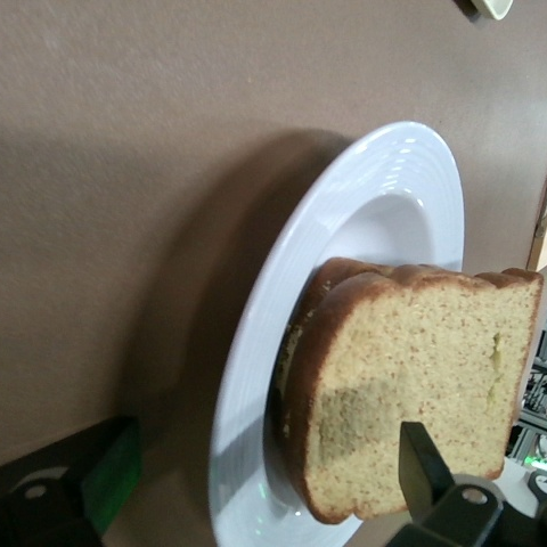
Which way along the left-right axis of the frame is the plate @ 386,204 from the hand?
1: left
2: right
Answer: 2
Which side of the image should the bread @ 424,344 move toward to become horizontally centred?
1: right
2: left
Answer: 2
To get the bread to the plate @ 386,204, which way does it have to go in the frame: down or up?
1: down
2: up
Answer: 2
Say the robot moves its gripper 5.7 centimetres forward in the direction it's pointing. Would the fingertips end up short of where they'd be level with the bread?
1: No
2: Yes
Answer: 1
